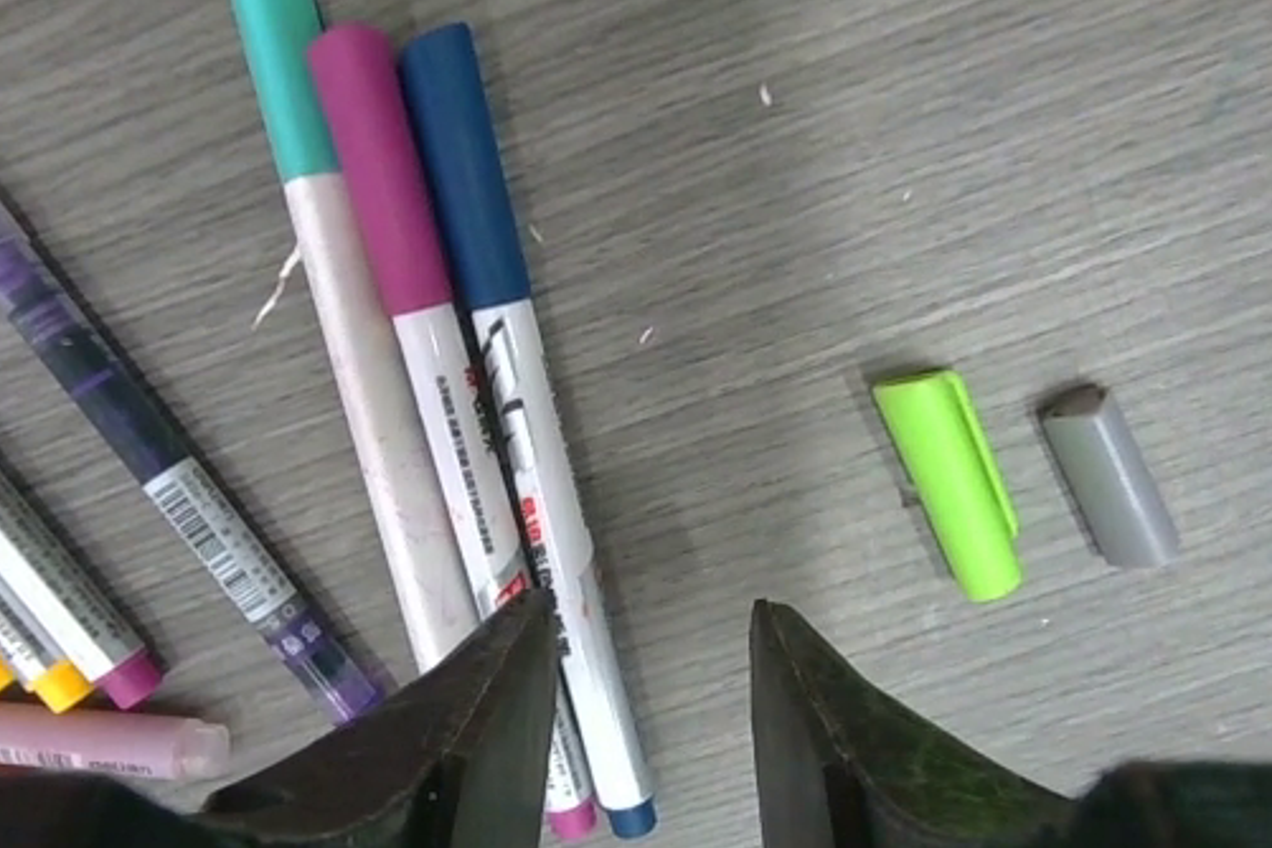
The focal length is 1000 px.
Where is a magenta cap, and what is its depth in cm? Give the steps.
Location: (349, 59)
Edge pixels: (341, 26), (427, 306)
Size in pixels = √((427 - 341)² + (306 - 26)²) = 293 px
Actual size ≈ 4.2 cm
Depth = focal length · actual size / size in pixels = 1000 · 4.2 / 293 = 14.3 cm
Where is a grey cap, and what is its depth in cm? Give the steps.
Location: (1087, 435)
Edge pixels: (1067, 391), (1149, 566)
Size in pixels = √((1149 - 1067)² + (566 - 391)²) = 193 px
Actual size ≈ 3.2 cm
Depth = focal length · actual size / size in pixels = 1000 · 3.2 / 193 = 16.6 cm
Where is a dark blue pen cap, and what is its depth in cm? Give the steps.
Location: (440, 67)
Edge pixels: (431, 35), (494, 307)
Size in pixels = √((494 - 431)² + (307 - 35)²) = 279 px
Actual size ≈ 4.1 cm
Depth = focal length · actual size / size in pixels = 1000 · 4.1 / 279 = 14.7 cm
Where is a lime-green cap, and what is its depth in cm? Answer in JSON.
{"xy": [930, 415], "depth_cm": 16.0}
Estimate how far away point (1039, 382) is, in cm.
16.9
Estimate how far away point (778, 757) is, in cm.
10.8
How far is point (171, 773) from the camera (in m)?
0.182
